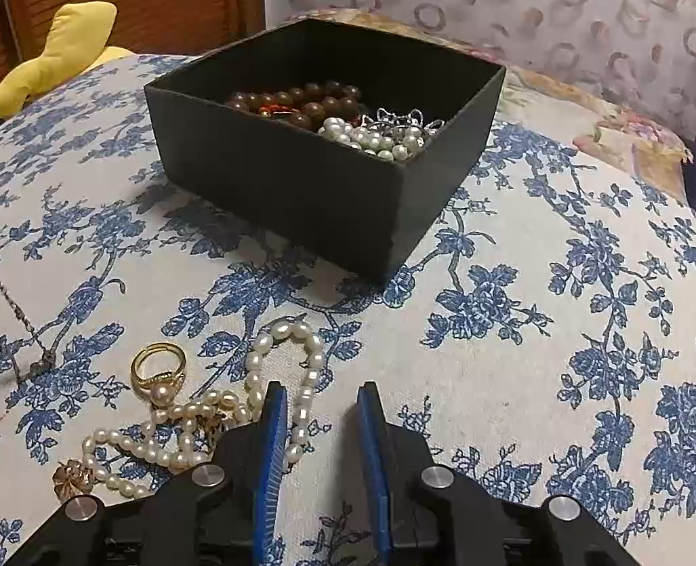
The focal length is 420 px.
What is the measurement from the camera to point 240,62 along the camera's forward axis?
0.198 meters

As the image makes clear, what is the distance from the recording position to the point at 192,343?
141mm

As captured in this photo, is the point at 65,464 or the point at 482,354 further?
the point at 482,354

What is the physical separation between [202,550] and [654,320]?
19.8 centimetres

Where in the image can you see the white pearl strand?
(189,434)

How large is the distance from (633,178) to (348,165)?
0.225 m

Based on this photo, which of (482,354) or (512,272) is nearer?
(482,354)

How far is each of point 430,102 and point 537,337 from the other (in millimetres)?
142

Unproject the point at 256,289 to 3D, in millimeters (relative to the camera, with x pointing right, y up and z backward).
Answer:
(-35, -3, -158)

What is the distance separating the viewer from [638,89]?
1.428m

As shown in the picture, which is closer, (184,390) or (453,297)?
(184,390)

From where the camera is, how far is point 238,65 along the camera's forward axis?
198mm

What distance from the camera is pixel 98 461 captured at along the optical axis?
109 mm

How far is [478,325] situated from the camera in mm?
152

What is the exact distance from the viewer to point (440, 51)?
198mm

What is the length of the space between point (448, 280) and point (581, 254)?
75mm

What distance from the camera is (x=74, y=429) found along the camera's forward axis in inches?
4.52

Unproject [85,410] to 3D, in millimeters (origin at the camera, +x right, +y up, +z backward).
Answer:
(-91, -44, -120)
